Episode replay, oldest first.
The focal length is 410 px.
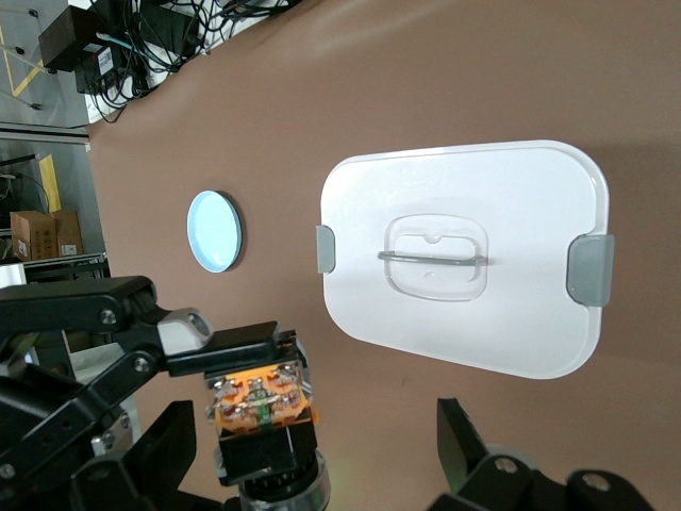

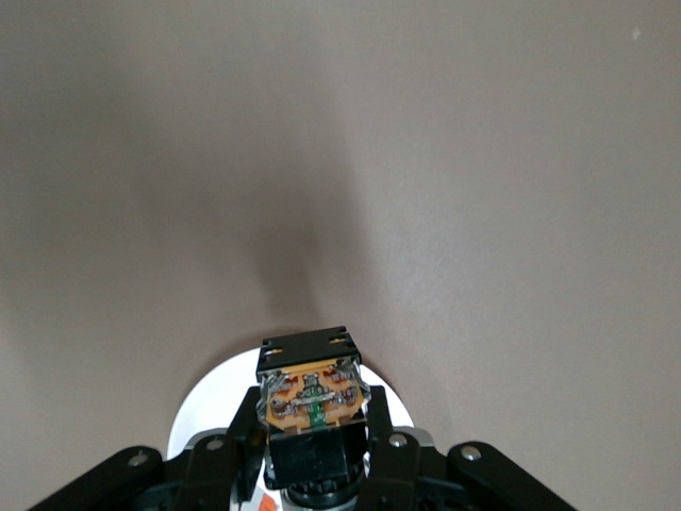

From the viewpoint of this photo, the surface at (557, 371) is 12.0 in away.
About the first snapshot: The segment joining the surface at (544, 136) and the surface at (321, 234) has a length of 12.1 in.
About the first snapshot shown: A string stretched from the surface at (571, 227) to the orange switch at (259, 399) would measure 13.7 in.
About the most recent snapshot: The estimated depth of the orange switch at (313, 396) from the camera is 5.0 in.
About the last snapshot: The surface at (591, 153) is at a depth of 11.4 in.
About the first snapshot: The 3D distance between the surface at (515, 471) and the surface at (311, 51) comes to 29.4 in.
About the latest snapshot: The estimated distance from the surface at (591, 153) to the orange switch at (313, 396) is 10.8 in.
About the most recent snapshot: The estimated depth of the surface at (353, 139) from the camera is 11.6 in.
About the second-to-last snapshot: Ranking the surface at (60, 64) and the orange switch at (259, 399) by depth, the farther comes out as the surface at (60, 64).
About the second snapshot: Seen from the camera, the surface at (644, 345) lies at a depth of 11.8 in.
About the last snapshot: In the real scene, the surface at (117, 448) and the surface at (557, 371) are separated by 13.4 in, point to point.
